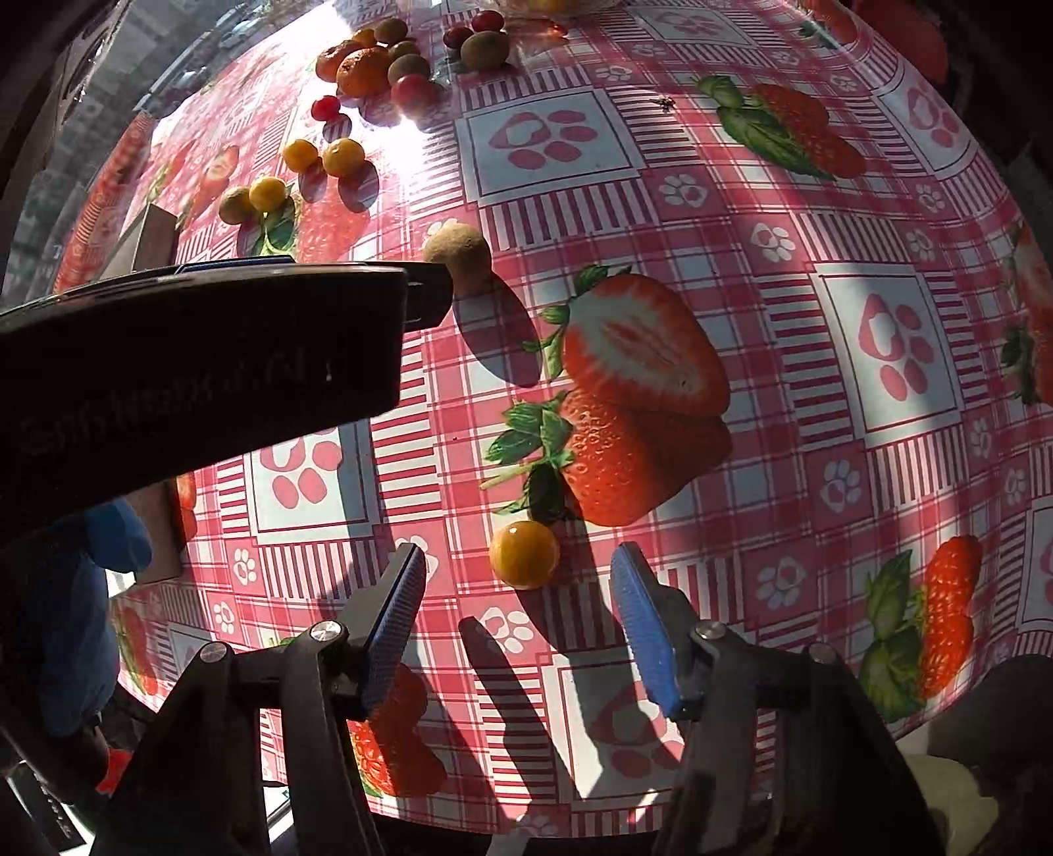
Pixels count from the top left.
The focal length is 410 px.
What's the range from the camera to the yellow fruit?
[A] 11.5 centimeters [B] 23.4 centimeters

A

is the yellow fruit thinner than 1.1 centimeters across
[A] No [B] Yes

A

